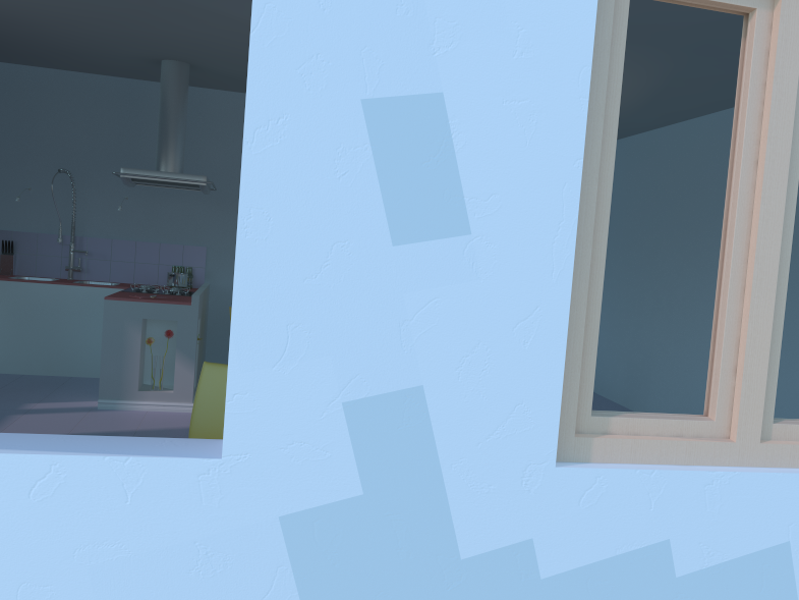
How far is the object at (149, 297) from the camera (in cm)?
626.1
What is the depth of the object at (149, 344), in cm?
613.6
